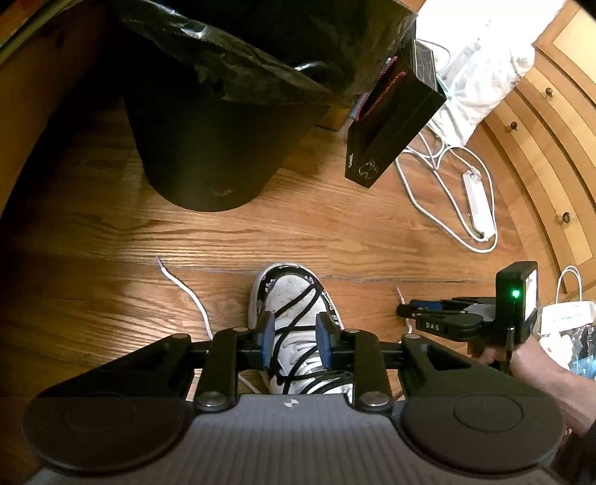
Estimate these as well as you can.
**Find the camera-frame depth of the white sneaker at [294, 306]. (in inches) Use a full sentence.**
In camera coordinates, the white sneaker at [294, 306] has a depth of 10.7 inches.

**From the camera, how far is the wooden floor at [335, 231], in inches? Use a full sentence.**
The estimated depth of the wooden floor at [335, 231] from the camera is 16.6 inches.

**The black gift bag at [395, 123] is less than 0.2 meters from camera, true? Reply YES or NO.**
NO

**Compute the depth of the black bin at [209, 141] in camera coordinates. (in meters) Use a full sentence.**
The distance between the lens and the black bin at [209, 141] is 0.223 meters.

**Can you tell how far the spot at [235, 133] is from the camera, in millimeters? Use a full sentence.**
Seen from the camera, the spot at [235, 133] lies at a depth of 217 millimeters.

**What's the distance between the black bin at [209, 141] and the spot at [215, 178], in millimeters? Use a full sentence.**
From the black bin at [209, 141] to the spot at [215, 178] it is 63 millimeters.

